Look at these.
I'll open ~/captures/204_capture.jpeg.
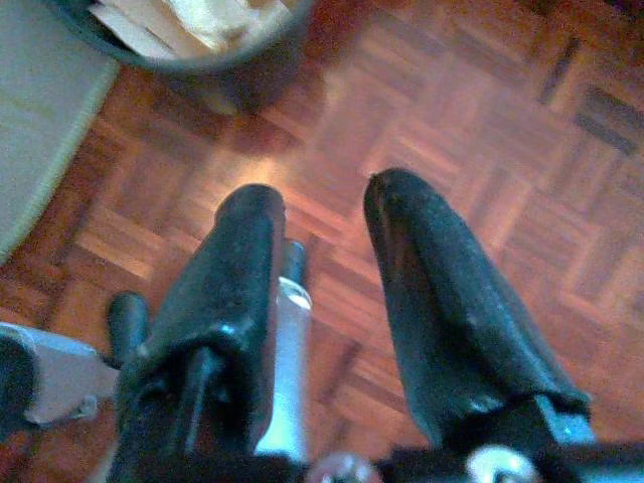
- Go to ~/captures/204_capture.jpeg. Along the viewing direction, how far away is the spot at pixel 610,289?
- 29 in
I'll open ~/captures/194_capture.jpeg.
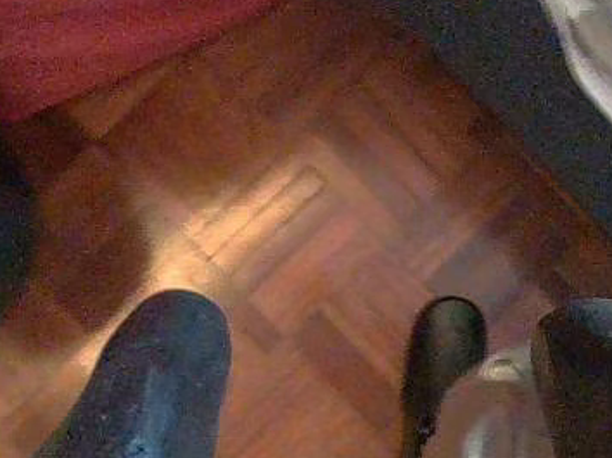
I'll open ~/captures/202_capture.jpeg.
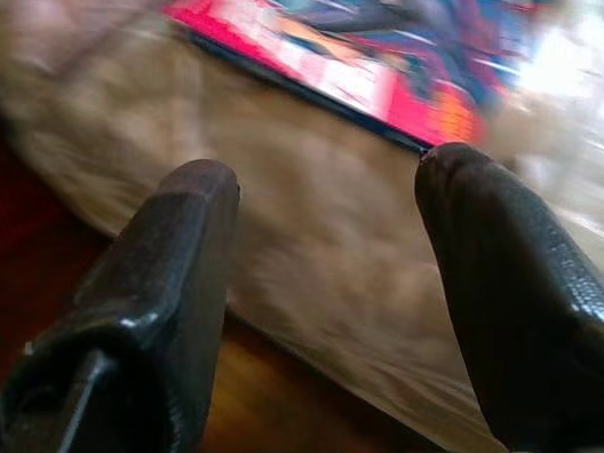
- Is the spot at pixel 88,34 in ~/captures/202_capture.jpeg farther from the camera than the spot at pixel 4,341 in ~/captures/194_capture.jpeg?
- No
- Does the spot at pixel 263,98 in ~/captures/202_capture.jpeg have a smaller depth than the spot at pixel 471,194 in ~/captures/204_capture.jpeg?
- Yes
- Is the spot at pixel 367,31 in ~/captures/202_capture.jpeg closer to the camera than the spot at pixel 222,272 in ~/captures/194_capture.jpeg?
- Yes
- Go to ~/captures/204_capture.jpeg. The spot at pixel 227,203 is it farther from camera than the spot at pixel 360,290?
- No
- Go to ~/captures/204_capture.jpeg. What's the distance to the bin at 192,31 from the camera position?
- 20 in
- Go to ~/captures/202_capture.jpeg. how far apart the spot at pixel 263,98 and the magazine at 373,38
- 3 in
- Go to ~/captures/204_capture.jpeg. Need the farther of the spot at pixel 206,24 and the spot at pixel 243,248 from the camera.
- The spot at pixel 206,24
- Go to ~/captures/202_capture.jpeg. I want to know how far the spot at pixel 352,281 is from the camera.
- 11 in
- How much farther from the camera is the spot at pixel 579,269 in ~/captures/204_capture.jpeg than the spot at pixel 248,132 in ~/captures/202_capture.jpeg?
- 17 in
